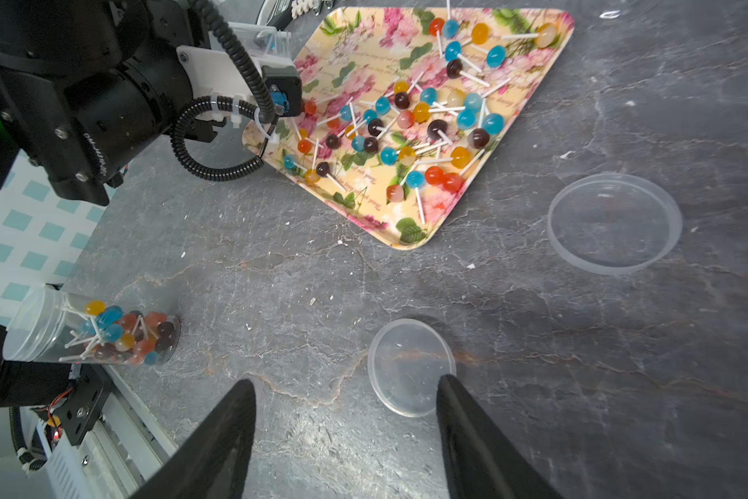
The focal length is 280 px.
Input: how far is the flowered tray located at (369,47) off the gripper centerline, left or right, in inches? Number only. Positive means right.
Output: 1.1
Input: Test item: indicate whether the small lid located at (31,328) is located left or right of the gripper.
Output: left
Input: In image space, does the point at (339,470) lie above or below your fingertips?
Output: below
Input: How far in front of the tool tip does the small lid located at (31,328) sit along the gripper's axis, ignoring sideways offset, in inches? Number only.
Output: 4.1
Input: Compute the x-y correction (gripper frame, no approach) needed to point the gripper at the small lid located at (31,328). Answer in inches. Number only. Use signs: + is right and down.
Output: -9.8, 2.7
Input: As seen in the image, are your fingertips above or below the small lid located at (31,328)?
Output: below
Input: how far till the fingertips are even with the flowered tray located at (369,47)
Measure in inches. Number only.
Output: 12.7
